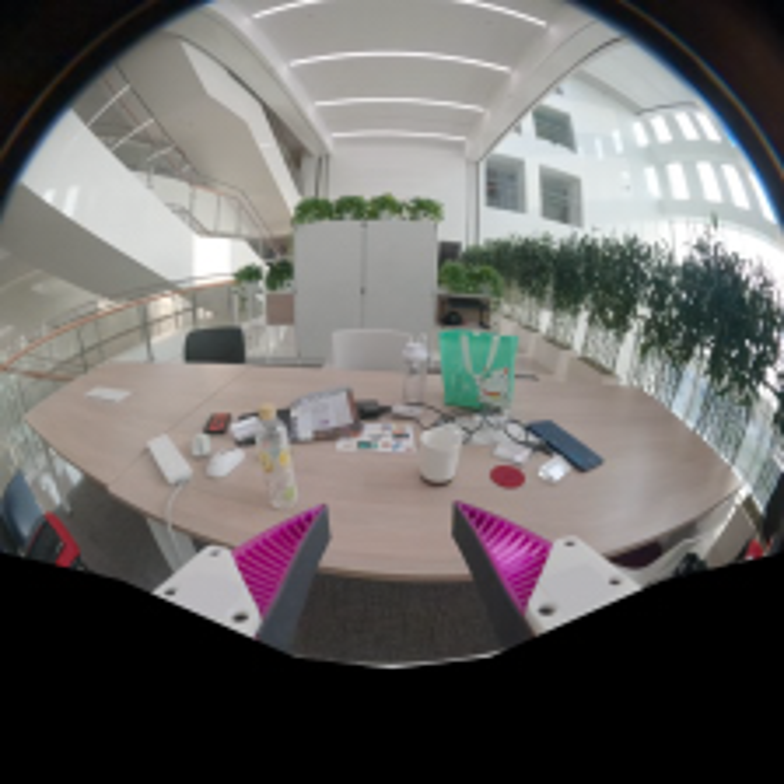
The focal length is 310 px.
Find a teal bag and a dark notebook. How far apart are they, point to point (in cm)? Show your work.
Teal bag: pixel (481, 365), depth ≈ 97.7 cm
Dark notebook: pixel (561, 446), depth ≈ 78.7 cm
Gap in the image plane ≈ 31.7 cm
Depth gap = 97.7 - 78.7 = 19.0 cm
Straight-line distance = √(gap in the image plane² + depth gap²) = √(31.7² + 19.0²) = 37.0 cm
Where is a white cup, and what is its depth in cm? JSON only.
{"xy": [439, 453], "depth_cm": 63.3}
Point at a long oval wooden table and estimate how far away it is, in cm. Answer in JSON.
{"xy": [351, 512], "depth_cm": 58.4}
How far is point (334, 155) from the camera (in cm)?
677.9
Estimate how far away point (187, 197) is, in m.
3.576
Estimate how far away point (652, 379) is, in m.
2.176
